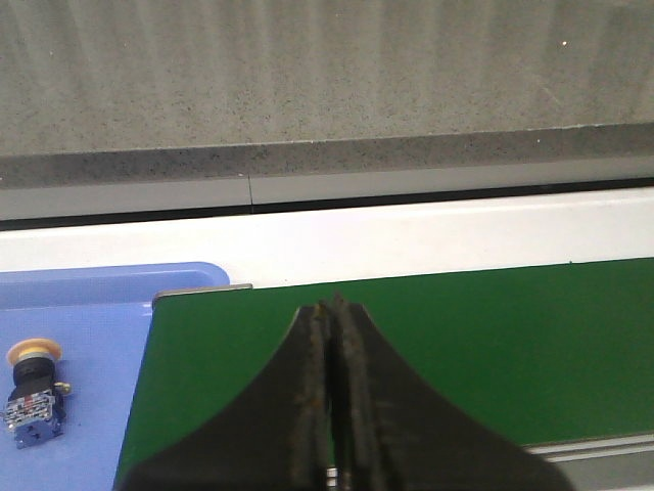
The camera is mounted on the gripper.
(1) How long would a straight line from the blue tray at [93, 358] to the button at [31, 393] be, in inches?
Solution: Roughly 2.4 inches.
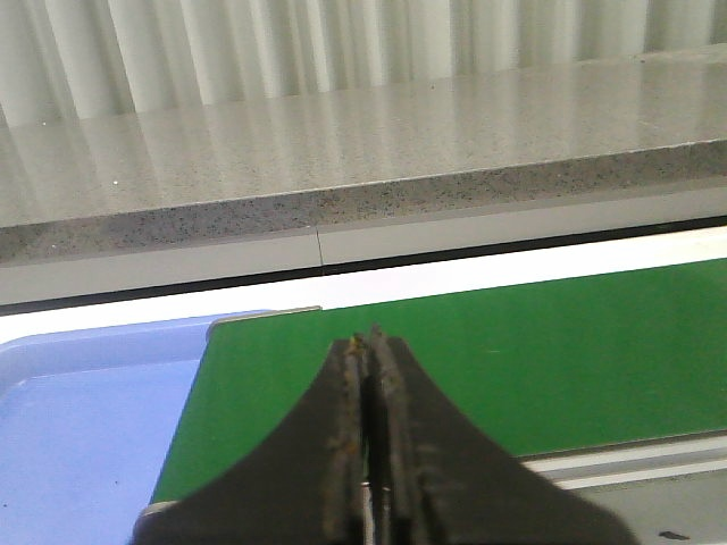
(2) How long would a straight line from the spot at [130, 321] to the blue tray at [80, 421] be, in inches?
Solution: Roughly 5.4 inches.
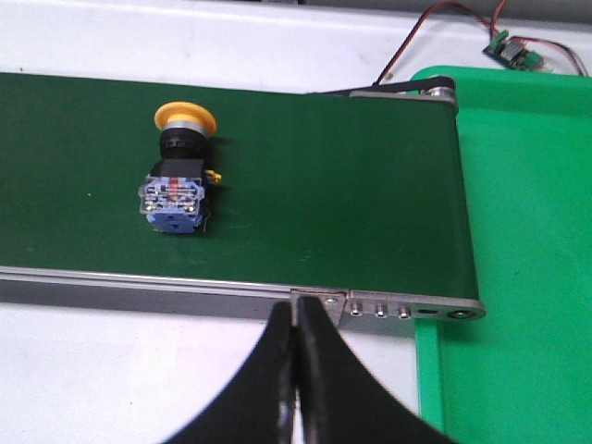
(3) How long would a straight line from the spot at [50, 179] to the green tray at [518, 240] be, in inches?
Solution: Roughly 13.1 inches.
